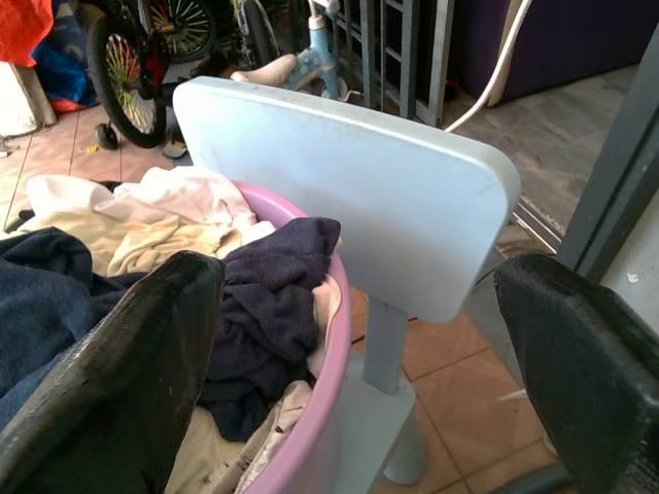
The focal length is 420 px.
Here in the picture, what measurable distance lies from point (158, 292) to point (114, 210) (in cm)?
31.9

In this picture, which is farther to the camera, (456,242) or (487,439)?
(487,439)

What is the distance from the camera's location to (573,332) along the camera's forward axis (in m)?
0.072

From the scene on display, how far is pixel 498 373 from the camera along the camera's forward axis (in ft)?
2.797

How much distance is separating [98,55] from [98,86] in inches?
3.50

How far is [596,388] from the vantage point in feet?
0.218

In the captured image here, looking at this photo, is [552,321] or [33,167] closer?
[552,321]

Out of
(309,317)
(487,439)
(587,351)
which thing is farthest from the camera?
(487,439)

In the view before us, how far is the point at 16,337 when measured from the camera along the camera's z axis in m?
0.204

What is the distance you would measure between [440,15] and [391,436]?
1.057 m

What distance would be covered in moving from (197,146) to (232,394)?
311 mm

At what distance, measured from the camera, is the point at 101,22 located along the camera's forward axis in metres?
1.246

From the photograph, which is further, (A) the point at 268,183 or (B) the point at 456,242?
(A) the point at 268,183

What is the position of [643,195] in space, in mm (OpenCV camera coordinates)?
(488, -72, 648)

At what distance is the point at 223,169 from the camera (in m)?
0.461

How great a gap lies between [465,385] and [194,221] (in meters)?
0.692

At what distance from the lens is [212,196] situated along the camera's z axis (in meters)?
0.367

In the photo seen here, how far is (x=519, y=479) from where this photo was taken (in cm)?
72.8

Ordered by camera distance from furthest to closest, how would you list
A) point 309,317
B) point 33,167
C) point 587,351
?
1. point 33,167
2. point 309,317
3. point 587,351

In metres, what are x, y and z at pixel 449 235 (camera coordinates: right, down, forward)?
(0.093, -0.005, 0.325)

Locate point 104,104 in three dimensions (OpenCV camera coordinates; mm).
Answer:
(-670, -407, 1236)

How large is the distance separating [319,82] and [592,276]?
993 millimetres

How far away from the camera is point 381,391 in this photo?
21.72 inches
